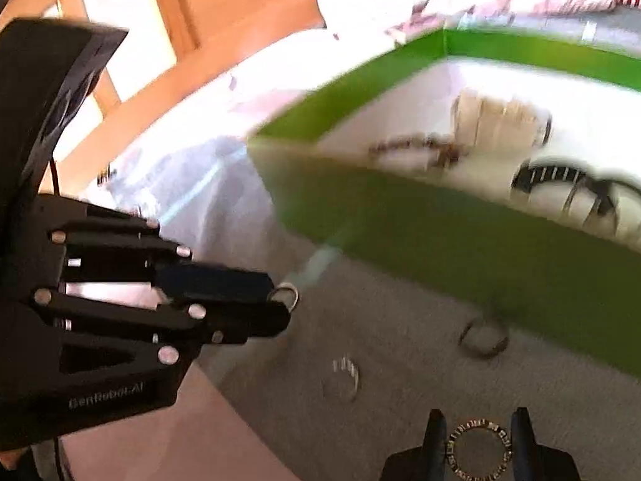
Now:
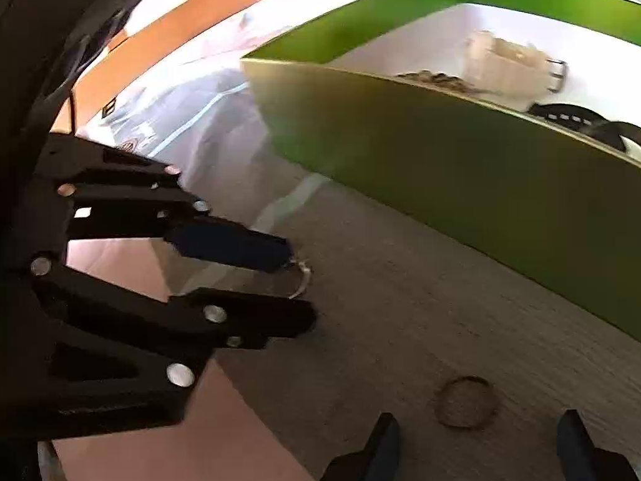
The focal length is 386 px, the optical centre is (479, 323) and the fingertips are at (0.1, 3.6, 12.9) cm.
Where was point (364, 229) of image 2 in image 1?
[377, 301]
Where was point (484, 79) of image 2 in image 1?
[474, 139]
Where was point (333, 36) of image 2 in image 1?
[323, 111]
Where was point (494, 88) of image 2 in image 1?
[483, 147]
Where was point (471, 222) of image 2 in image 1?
[476, 289]
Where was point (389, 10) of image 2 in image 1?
[373, 78]
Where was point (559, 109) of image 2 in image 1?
[549, 164]
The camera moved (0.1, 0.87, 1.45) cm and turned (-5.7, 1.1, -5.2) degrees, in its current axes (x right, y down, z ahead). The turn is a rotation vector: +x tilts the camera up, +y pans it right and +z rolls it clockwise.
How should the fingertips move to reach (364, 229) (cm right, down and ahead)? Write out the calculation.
Match in image 1: (377, 301)
Lens distortion: too large to triangulate
Estimated depth ≈ 16.8 cm
Right of the camera ≈ -5.3 cm
Down from the camera ≈ -4.3 cm
From the fingertips = (right, down, depth) − fingertips = (-5.3, -4.3, 16.8) − (0.1, 3.6, 12.9) = (-5.4, -7.9, 3.9) cm
Is that point where the fingertips would close? no
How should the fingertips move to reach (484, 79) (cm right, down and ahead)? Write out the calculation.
Match in image 1: (474, 139)
Lens distortion: too large to triangulate
Estimated depth ≈ 20.2 cm
Right of the camera ≈ 0.3 cm
Down from the camera ≈ -14.9 cm
From the fingertips = (right, down, depth) − fingertips = (0.3, -14.9, 20.2) − (0.1, 3.6, 12.9) = (0.2, -18.5, 7.3) cm
Is that point where the fingertips would close? no
